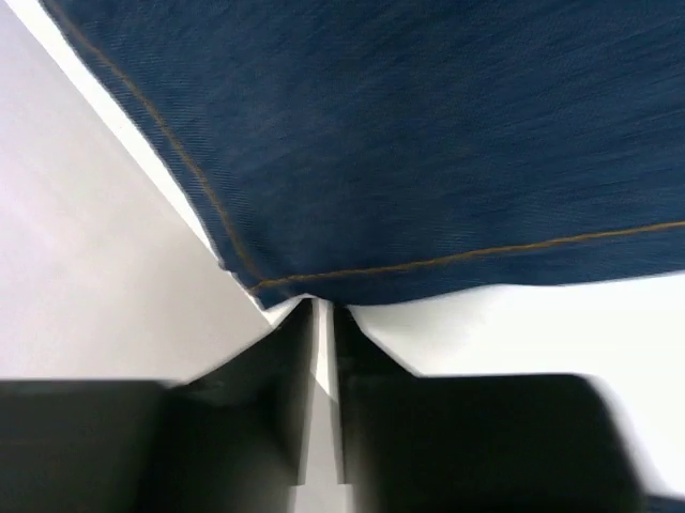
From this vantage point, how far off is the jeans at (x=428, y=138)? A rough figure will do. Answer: 10 cm
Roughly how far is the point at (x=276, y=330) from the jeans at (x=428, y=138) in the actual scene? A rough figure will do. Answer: 6 cm
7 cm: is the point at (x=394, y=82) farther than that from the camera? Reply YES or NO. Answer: YES
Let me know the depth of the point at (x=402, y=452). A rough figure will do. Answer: 3 cm
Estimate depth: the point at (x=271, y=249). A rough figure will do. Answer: 15 cm
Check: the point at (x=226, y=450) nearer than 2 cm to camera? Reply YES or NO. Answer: NO
